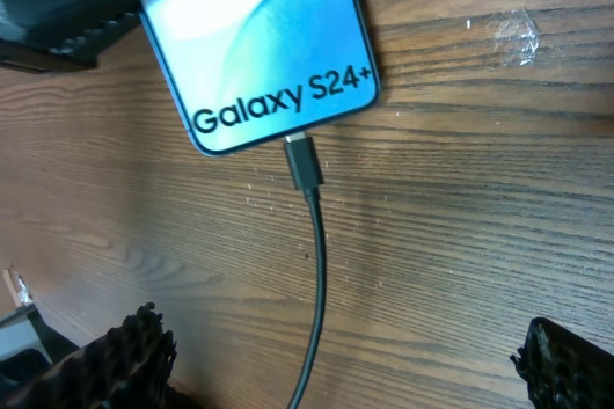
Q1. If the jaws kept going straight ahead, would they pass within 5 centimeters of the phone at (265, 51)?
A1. No.

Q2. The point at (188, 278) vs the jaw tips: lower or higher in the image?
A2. Higher.

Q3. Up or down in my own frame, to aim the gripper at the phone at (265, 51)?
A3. Up.

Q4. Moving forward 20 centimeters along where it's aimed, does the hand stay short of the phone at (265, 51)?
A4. No.

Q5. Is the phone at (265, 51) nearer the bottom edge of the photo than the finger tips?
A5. No.

